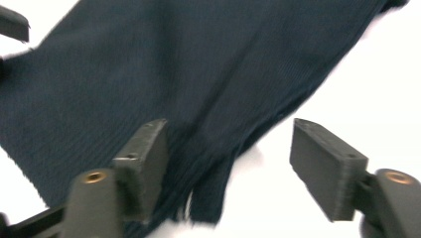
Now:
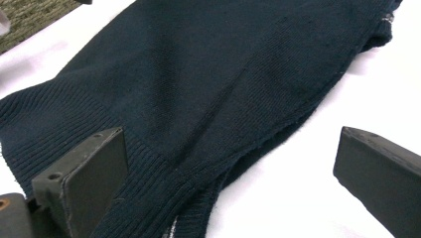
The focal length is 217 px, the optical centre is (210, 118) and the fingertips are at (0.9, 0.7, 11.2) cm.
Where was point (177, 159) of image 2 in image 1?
[190, 129]
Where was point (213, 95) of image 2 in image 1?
[223, 62]
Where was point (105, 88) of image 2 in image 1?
[99, 55]
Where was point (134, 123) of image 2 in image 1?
[137, 93]
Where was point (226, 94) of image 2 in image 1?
[238, 61]
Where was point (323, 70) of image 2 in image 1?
[337, 37]
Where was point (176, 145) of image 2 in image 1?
[187, 114]
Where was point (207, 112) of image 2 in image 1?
[217, 80]
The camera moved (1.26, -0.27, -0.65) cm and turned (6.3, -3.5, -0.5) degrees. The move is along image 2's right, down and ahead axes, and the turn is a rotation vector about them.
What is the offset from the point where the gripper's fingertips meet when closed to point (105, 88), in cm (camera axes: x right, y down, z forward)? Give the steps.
Same point in image 1: (99, 55)
Lens distortion: small
Corrected for the turn = (99, 55) rotated by (-6.3, 3.5, 0.5) degrees = (118, 81)
Disparity in x = 118 - 105 = 13 px
Pixels from centre = 118 - 210 = -92 px
Depth = (focal length · move right - pixels from centre · move ahead) / disparity = (217 · 1.26 - (-92) · (-0.65)) / 13 = (273.42 - 59.8) / 13 = 213.62 / 13 = 16.4 cm
Right of the camera = (x - centre x) · depth / focal length = (105 - 210) · 16.4 / 217 = -7.9 cm
Down from the camera = (y - centre y) · depth / focal length = (88 - 118) · 16.4 / 217 = -2.3 cm
From the fingertips = (right, down, depth) - fingertips = (-7.9, -2.3, 16.4) - (0.9, 0.7, 11.2) = (-8.8, -3.0, 5.2) cm
Is that point where the fingertips would close? no
